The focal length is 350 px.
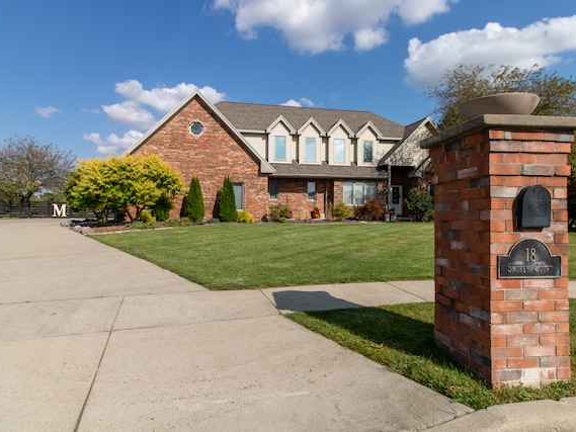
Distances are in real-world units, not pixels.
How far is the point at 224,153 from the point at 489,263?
18377mm

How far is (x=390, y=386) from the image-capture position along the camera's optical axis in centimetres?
284

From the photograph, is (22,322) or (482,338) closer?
(482,338)

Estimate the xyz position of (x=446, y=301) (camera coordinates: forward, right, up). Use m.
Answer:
(3.35, 1.48, -0.80)

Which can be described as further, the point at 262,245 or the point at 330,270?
the point at 262,245

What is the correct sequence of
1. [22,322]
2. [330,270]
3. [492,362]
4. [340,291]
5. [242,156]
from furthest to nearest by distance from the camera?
1. [242,156]
2. [330,270]
3. [340,291]
4. [22,322]
5. [492,362]

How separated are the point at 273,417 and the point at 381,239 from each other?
395 inches

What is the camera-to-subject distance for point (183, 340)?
3.80m

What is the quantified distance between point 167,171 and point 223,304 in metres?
13.6

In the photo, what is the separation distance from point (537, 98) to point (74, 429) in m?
4.23

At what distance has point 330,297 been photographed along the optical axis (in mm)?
5472

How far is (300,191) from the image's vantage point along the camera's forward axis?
22.6 m

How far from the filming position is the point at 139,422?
7.80ft

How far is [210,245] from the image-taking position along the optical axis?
10.8m

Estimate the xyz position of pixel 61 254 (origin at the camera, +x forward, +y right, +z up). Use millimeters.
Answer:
(9502, -6211, -1054)

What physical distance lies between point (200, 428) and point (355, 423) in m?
1.03

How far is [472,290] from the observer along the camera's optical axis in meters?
3.01

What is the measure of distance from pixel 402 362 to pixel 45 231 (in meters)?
17.8

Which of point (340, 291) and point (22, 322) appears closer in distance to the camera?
point (22, 322)

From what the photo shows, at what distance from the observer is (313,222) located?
20664 millimetres

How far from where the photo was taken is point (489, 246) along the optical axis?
9.22ft

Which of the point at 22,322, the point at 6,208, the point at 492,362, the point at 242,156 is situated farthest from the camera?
the point at 6,208

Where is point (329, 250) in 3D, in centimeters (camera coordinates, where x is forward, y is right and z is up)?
(984, 114, -95)
